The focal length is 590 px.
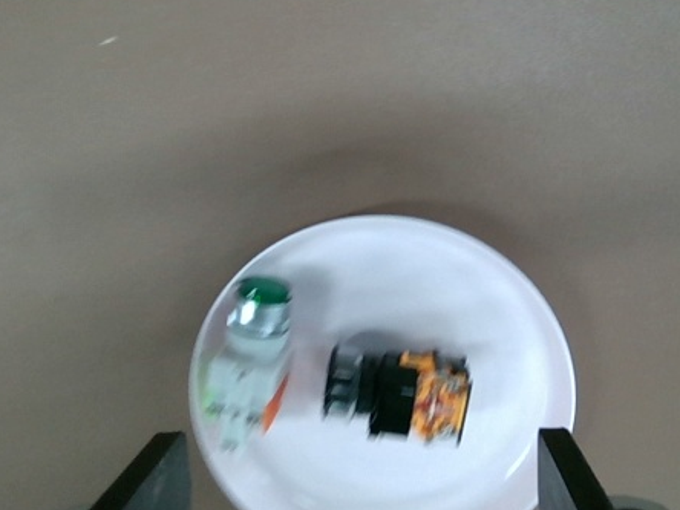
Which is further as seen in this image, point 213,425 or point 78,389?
point 78,389

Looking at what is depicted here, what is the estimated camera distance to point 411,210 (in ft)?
0.938

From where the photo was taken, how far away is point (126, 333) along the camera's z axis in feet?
1.058

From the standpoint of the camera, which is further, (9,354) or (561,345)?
(9,354)

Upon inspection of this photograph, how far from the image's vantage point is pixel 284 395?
1.040 feet

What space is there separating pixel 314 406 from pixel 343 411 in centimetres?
4.1

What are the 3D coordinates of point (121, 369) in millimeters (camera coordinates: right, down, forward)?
(-114, 60, 328)

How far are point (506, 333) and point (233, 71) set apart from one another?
18.2 cm

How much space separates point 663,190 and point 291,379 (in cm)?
20.6

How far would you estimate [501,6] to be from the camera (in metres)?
0.255

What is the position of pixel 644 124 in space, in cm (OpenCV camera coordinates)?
(14.1, -6.0, 25.8)

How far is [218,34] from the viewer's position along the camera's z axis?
27.7cm

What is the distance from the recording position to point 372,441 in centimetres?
31.6

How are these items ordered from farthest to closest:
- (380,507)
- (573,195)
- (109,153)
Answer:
(380,507) > (109,153) > (573,195)

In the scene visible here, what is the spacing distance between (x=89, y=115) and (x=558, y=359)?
25.5cm

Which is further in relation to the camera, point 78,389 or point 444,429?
point 78,389

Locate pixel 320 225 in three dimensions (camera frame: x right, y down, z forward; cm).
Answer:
(-0.8, -1.4, 27.5)

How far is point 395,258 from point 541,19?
0.129 m

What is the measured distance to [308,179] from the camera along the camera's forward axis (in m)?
0.289

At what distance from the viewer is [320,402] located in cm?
31.4

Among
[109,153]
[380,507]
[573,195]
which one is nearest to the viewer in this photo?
[573,195]

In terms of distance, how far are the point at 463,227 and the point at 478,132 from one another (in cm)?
4.6

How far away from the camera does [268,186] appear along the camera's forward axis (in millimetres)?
292
